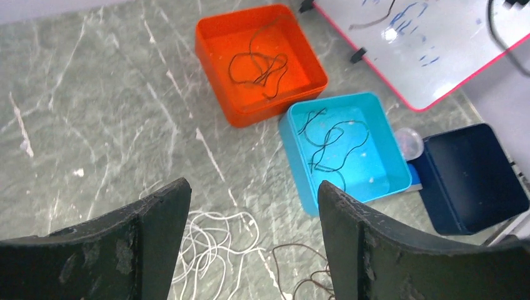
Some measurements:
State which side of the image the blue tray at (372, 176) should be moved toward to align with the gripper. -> left
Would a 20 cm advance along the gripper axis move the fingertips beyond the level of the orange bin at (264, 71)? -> no
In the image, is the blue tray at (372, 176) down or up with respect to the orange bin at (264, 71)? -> down
